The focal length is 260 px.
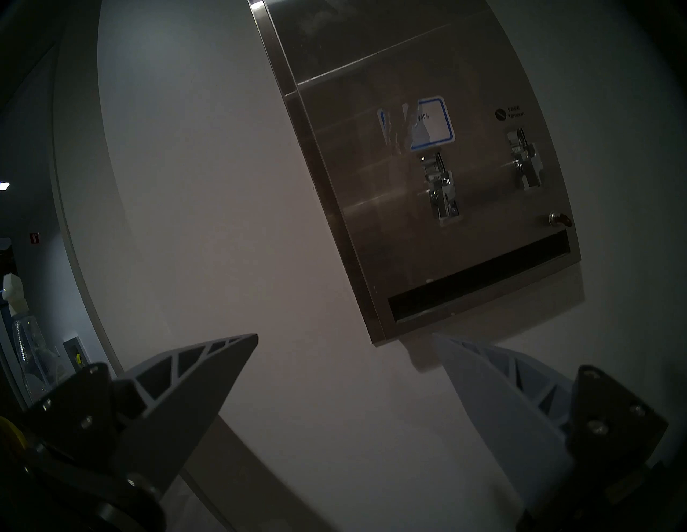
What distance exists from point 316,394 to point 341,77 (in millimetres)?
437

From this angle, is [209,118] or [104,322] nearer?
[209,118]

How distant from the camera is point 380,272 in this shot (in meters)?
0.318

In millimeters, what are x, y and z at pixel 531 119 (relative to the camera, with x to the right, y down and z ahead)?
(249, -195, 298)

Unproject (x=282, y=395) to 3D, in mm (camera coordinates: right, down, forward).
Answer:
(-93, 200, 391)

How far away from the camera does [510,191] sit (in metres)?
0.310

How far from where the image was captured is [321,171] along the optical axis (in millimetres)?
308

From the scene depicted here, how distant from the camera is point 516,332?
0.391 meters

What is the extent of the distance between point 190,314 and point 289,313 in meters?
0.152

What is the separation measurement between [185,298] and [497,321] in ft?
1.559

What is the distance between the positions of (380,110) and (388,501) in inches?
25.26

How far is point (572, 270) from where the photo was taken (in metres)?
0.382

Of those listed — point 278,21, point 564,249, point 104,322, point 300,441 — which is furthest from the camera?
point 104,322

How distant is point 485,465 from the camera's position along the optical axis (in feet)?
1.392

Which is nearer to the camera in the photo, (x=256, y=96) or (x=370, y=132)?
(x=370, y=132)

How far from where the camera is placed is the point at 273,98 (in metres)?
0.331

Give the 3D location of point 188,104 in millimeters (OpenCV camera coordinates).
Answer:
(-221, -232, 330)

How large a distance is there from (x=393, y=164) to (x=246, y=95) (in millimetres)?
226

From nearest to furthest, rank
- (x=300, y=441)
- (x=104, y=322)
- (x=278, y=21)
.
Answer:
(x=278, y=21) → (x=300, y=441) → (x=104, y=322)

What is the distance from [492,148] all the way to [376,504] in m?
0.624

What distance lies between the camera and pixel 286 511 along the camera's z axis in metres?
0.428

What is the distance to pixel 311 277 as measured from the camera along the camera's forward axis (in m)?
0.366

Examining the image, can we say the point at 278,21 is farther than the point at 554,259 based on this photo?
No
